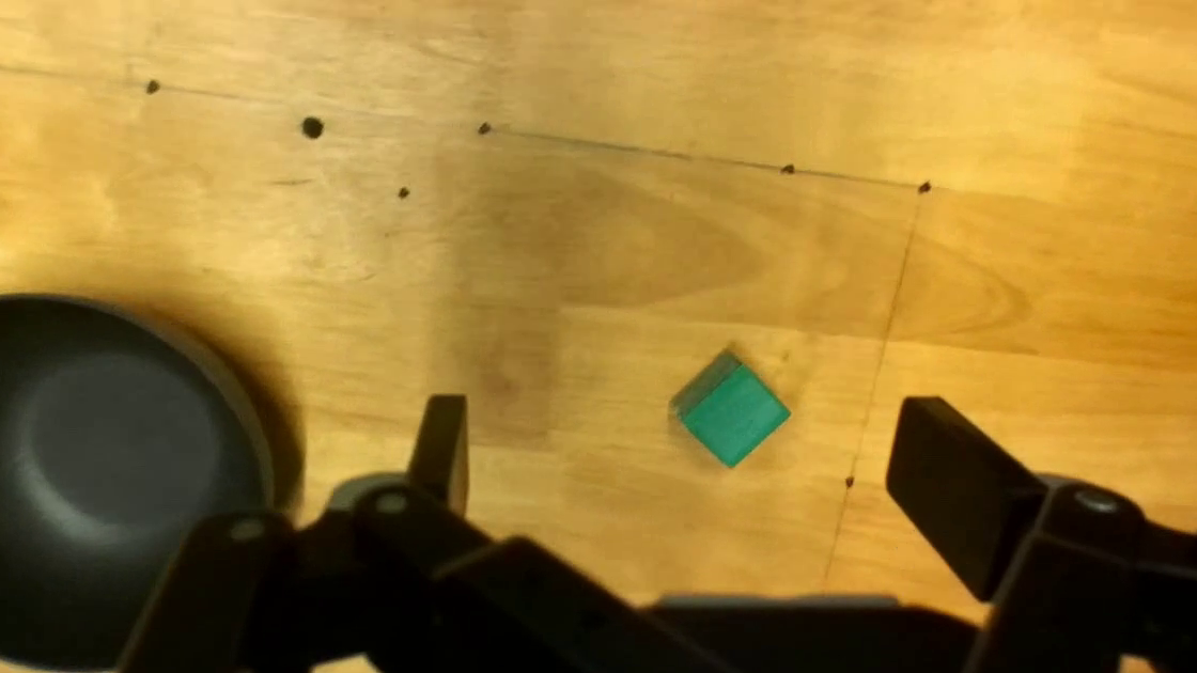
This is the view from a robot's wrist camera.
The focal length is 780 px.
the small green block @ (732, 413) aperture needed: 40 millimetres
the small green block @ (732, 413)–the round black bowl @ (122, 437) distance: 288 millimetres
